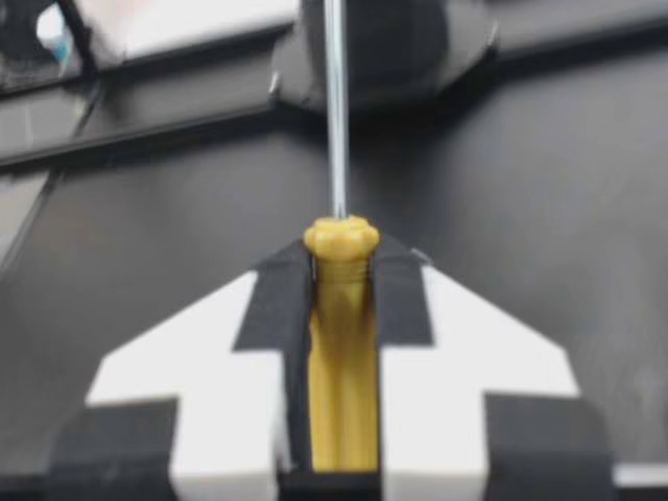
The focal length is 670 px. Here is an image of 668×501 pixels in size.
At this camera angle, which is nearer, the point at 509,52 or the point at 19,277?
the point at 19,277

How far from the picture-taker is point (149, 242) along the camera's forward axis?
0.49 m

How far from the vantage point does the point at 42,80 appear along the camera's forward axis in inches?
29.91

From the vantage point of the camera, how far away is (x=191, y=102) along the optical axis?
2.181ft

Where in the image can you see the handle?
[343, 356]

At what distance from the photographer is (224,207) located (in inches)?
20.11

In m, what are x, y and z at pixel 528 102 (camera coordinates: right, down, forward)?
(0.160, -0.127, 0.538)

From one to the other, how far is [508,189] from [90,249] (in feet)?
1.02

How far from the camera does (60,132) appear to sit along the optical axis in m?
0.68

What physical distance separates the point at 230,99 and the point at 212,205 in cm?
17.7

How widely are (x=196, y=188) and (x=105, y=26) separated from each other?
33.4 centimetres

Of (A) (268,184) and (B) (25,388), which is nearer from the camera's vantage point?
(B) (25,388)

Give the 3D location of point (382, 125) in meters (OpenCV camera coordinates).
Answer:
(0.043, -0.112, 0.556)

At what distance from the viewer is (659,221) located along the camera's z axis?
0.41 metres

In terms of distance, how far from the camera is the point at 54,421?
0.38 m

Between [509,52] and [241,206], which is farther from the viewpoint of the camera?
[509,52]

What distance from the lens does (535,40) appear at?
1.954 ft

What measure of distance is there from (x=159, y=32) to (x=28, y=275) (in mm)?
400
